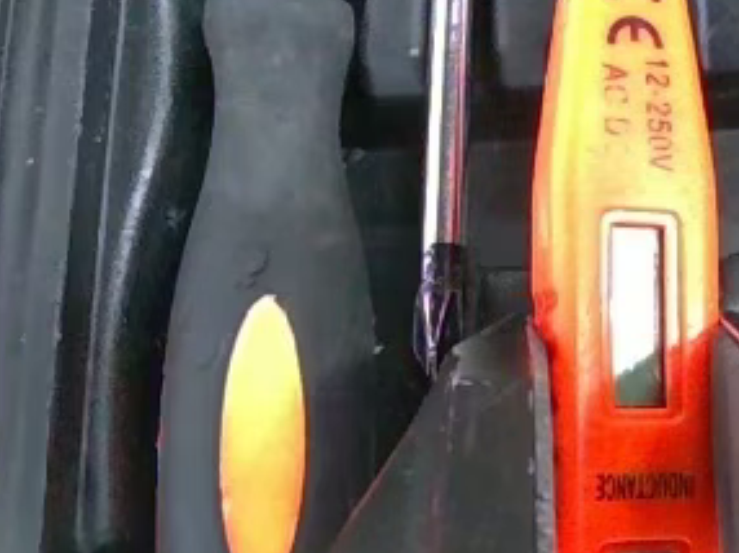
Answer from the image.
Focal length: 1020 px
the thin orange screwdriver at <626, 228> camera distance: 9.3 cm
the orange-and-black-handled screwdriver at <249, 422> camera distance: 11.1 cm
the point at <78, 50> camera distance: 12.5 cm
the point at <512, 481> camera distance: 6.9 cm
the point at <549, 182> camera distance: 9.6 cm
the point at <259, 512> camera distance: 10.9 cm
